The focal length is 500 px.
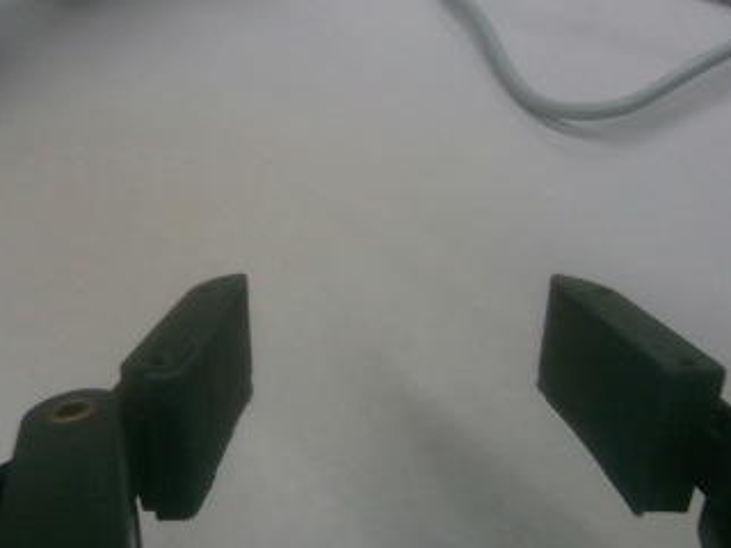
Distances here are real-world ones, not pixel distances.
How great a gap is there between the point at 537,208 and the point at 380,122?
0.265 ft

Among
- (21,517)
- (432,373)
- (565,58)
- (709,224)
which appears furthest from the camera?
(565,58)

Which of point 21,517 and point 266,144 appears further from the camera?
point 266,144

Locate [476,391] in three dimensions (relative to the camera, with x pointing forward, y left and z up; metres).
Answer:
(0.161, -0.036, -0.038)

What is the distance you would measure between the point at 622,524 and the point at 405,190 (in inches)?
5.30

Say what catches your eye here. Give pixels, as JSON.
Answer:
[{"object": "cable", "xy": [601, 106]}]

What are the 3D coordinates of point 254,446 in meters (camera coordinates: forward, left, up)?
(0.155, 0.035, -0.054)

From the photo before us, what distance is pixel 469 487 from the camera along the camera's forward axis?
0.479 feet

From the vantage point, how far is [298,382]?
16.5cm

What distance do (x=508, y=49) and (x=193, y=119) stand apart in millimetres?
161

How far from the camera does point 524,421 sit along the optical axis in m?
0.155

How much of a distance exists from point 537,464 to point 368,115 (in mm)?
161

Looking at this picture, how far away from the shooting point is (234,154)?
0.222m

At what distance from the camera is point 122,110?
0.247 m

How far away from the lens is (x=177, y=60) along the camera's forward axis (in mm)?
268

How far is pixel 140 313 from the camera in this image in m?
0.181

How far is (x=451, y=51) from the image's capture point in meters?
0.252

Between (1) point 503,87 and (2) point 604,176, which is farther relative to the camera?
(1) point 503,87
